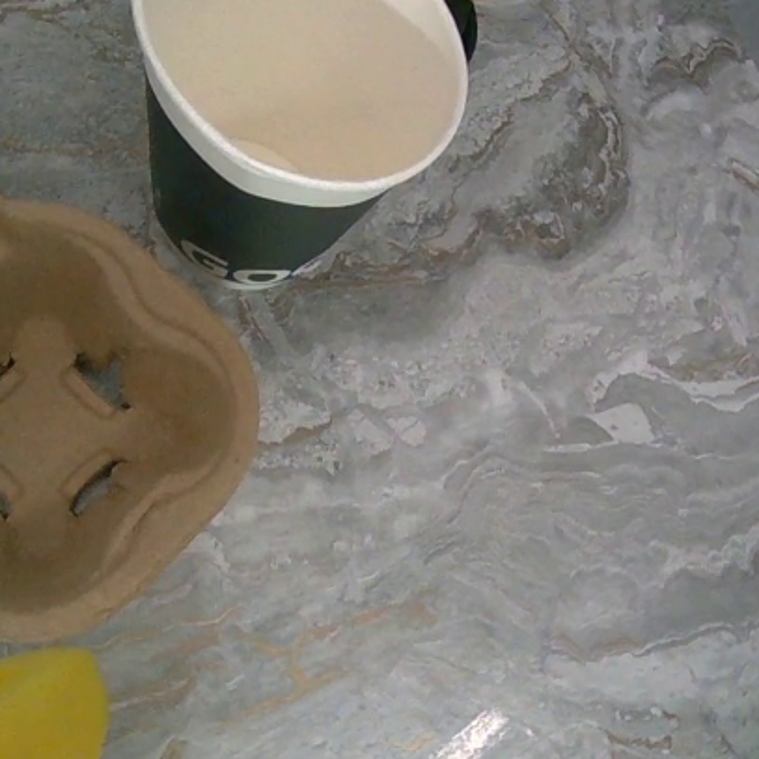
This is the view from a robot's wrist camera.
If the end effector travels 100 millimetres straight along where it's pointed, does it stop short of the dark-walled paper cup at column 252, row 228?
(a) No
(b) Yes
b

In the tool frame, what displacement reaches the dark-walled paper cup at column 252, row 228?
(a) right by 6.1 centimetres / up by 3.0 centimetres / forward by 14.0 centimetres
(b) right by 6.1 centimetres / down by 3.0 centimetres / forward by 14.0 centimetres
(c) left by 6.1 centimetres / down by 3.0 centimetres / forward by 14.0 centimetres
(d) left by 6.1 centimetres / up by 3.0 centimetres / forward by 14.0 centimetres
d

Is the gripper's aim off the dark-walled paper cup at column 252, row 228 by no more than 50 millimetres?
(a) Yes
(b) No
b

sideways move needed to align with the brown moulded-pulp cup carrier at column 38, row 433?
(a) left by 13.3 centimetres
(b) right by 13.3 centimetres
a

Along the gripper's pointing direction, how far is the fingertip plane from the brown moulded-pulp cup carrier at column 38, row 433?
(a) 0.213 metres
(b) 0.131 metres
b

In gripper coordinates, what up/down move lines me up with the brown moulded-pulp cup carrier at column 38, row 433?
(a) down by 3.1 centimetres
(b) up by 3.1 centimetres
a

